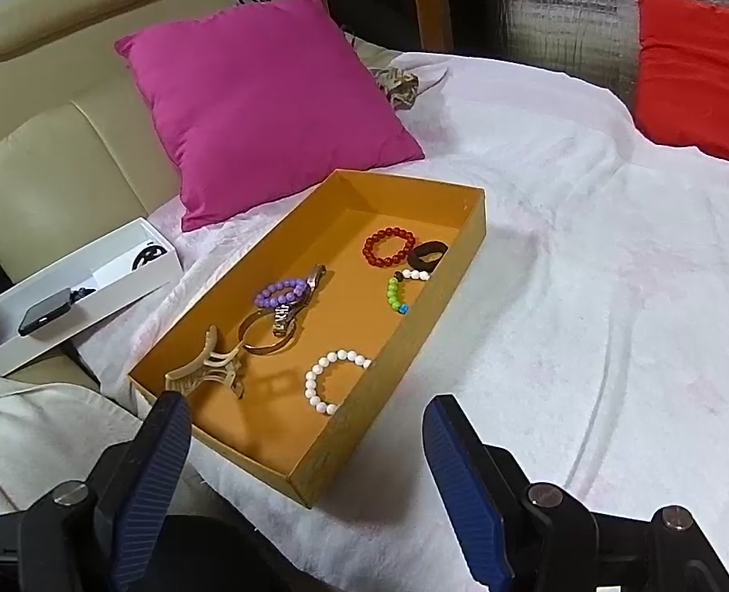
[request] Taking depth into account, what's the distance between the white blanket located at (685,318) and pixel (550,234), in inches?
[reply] Approximately 7.6 in
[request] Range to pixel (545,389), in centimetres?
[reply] Approximately 38.7 cm
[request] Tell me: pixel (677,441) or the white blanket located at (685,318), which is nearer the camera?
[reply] Pixel (677,441)
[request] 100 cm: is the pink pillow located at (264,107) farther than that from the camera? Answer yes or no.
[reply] No
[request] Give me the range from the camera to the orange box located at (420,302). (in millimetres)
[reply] Approximately 414 mm
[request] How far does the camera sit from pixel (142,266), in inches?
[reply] Approximately 23.0 in
